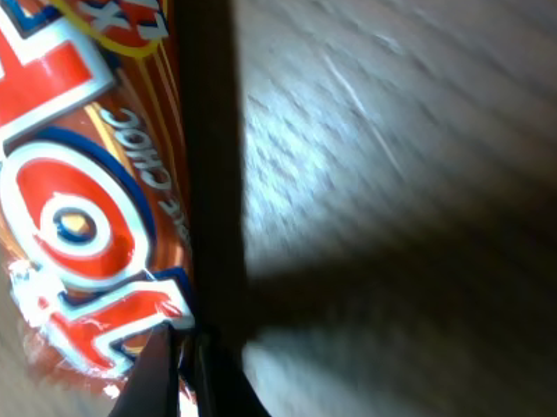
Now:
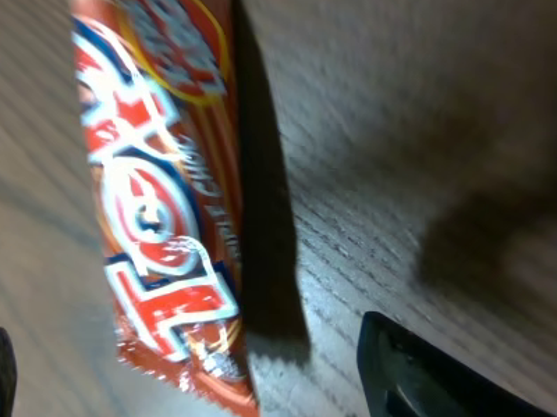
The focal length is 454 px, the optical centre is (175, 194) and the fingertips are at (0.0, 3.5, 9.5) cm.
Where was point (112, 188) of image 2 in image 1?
[14, 190]
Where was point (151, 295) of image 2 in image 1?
[80, 313]
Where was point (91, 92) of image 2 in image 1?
out of view
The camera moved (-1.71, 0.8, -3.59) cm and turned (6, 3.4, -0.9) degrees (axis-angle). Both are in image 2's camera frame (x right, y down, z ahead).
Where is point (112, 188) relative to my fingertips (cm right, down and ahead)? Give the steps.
Match in image 1: (14, 190)
Lens distortion: small
Without the rotation = (14, 190) rotated by (-6, -3.4, 0.9) degrees = (-18, 235)
Shift in x = -18 - 112 = -130 px
Pixels from centre = -18 - 175 = -193 px
Depth = (focal length * move right - pixels from centre * move ahead) / shift = (454 * (-1.71) - (-193) * (-3.59)) / (-130) = (-776.34 - 692.87) / (-130) = -1469.21 / (-130) = 11.3 cm
Right of the camera = (x - centre x) * depth / focal length = (112 - 175) * 11.3 / 454 = -1.6 cm
Down from the camera = (y - centre y) * depth / focal length = (188 - 194) * 11.3 / 454 = -0.1 cm
Offset = (right, down, depth) - fingertips = (-1.6, -0.1, 11.3) - (0.0, 3.5, 9.5) = (-1.6, -3.6, 1.8) cm
Would the fingertips close on that exact spot? no
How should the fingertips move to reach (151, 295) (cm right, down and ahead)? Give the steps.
Match in image 1: (80, 313)
Lens distortion: small
Without the rotation = (80, 313) rotated by (-6, -3.4, 0.9) degrees = (45, 366)
Shift in x = 45 - 151 = -106 px
Pixels from centre = 45 - 175 = -130 px
Depth = (focal length * move right - pixels from centre * move ahead) / shift = (454 * (-1.71) - (-130) * (-3.59)) / (-106) = (-776.34 - 466.7) / (-106) = -1243.04 / (-106) = 11.7 cm
Right of the camera = (x - centre x) * depth / focal length = (151 - 175) * 11.7 / 454 = -0.6 cm
Down from the camera = (y - centre y) * depth / focal length = (295 - 194) * 11.7 / 454 = 2.6 cm
Offset = (right, down, depth) - fingertips = (-0.6, 2.6, 11.7) - (0.0, 3.5, 9.5) = (-0.6, -0.9, 2.2) cm
Would the fingertips close on that exact spot? no
